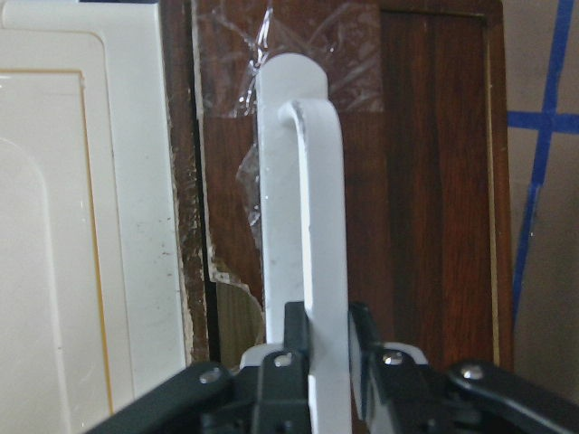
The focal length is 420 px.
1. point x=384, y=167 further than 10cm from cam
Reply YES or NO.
YES
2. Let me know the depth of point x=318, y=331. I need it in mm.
Around 151mm.
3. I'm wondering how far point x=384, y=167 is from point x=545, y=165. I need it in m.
Roughly 0.093m in a straight line.
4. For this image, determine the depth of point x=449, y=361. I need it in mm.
Roughly 267mm.
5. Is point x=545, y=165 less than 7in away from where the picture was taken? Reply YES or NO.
NO
